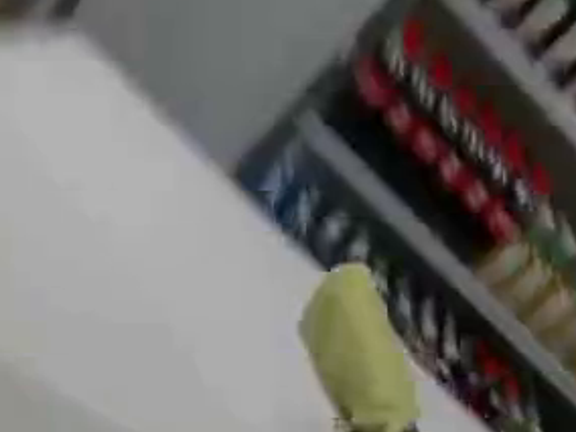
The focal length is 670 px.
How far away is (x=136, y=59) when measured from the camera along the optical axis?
1.726m

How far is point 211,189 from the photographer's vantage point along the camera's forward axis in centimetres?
58.3

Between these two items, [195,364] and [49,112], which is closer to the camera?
[195,364]

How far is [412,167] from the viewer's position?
4.308 feet

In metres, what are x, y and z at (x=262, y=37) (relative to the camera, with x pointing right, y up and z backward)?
(-0.053, 0.399, -1.565)

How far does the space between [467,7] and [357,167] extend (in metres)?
0.342

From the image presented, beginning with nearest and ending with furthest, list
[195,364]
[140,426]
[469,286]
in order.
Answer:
[140,426] → [195,364] → [469,286]

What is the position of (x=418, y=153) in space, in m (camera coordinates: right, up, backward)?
(0.252, 0.119, -1.285)

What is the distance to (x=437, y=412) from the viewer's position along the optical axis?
1.917 ft

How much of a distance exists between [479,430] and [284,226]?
77.9 cm

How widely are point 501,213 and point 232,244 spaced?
0.892 meters

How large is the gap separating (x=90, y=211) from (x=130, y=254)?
0.037 metres

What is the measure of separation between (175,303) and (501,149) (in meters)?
1.018

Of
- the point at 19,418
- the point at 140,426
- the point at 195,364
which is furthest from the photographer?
the point at 195,364

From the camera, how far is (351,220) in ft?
4.755

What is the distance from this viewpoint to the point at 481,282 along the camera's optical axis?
1334mm

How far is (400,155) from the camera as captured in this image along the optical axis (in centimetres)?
131.2

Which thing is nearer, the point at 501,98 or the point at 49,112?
the point at 49,112

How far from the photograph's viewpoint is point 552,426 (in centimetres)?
146.9

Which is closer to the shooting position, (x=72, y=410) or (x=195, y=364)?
(x=72, y=410)

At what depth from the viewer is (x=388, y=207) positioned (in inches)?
50.69

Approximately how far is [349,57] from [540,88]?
358 millimetres

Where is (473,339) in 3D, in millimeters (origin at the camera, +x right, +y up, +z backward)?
(421, -280, -1472)
